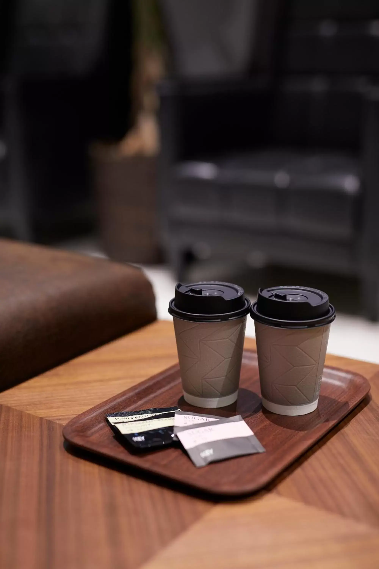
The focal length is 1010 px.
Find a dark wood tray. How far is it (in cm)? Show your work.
Pixel: (247, 405)
Edges: (70, 441), (361, 400)
Size in the image = sqrt((361 - 70)**2 + (441 - 400)**2) = 294 px
Actual size ~ 31.2 cm
Depth = focal length * actual size / size in the image = 1010 * 31.2 / 294 = 107.2 cm
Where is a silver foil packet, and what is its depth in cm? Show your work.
Pixel: (218, 440)
Edges: (181, 442), (257, 438)
Size in the image = sqrt((257 - 181)**2 + (442 - 438)**2) = 76 px
Actual size ~ 7.8 cm
Depth = focal length * actual size / size in the image = 1010 * 7.8 / 76 = 103.7 cm
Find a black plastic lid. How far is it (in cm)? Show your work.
Pixel: (209, 302)
Edges: (169, 302), (249, 301)
Size in the image = sqrt((249 - 169)**2 + (302 - 301)**2) = 80 px
Actual size ~ 8.5 cm
Depth = focal length * actual size / size in the image = 1010 * 8.5 / 80 = 107.3 cm
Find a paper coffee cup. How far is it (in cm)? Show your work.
Pixel: (291, 347)
Edges: (289, 414), (292, 287)
Size in the image = sqrt((292 - 289)**2 + (414 - 287)**2) = 127 px
Actual size ~ 13.4 cm
Depth = focal length * actual size / size in the image = 1010 * 13.4 / 127 = 106.6 cm
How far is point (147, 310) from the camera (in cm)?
149.2
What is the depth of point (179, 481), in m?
0.968
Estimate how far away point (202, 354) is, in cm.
108.2
